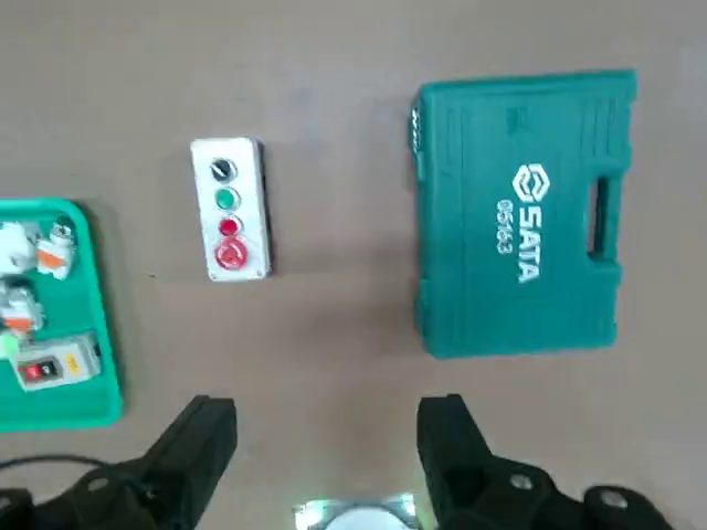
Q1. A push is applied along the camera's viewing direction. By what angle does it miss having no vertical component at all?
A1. approximately 77°

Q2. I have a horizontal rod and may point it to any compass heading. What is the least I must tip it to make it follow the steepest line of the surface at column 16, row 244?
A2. approximately 17°

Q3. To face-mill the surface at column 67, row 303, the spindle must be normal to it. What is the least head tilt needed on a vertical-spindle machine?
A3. approximately 1°

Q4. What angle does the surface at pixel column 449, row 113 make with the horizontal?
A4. approximately 3°

